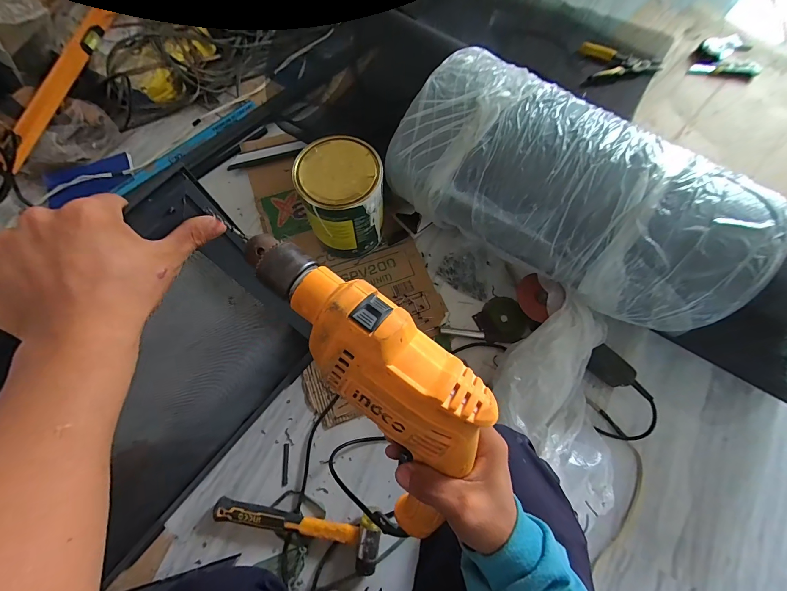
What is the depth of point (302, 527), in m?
0.57
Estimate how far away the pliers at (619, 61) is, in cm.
96.0
